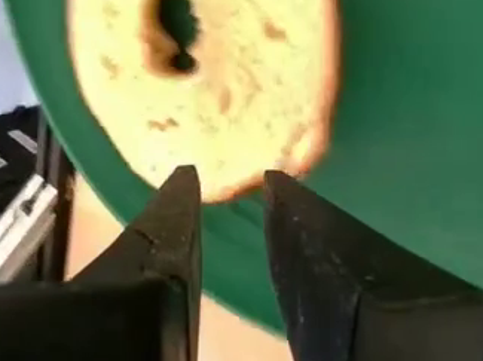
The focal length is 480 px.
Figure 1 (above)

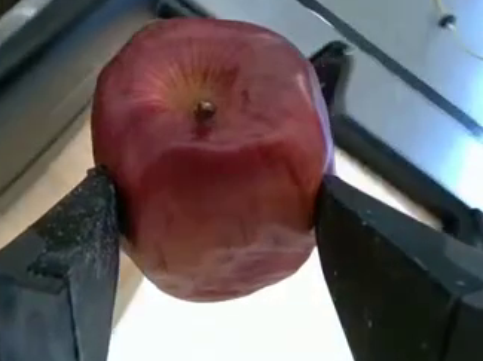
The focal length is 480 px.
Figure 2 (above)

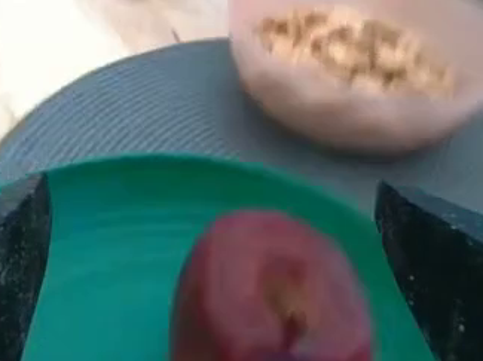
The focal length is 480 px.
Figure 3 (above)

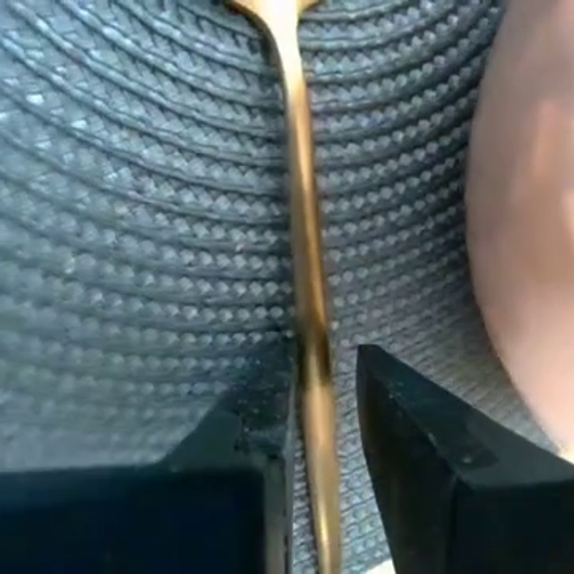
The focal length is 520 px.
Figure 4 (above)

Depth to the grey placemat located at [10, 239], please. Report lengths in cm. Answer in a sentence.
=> Its depth is about 8.0 cm.
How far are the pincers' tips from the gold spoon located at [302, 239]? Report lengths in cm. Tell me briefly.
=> approx 2.9 cm
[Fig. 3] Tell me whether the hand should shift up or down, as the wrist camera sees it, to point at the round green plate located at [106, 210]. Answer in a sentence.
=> Go down.
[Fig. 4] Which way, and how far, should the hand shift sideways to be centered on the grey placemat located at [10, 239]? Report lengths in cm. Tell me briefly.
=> About 5.2 cm to the left, I think.
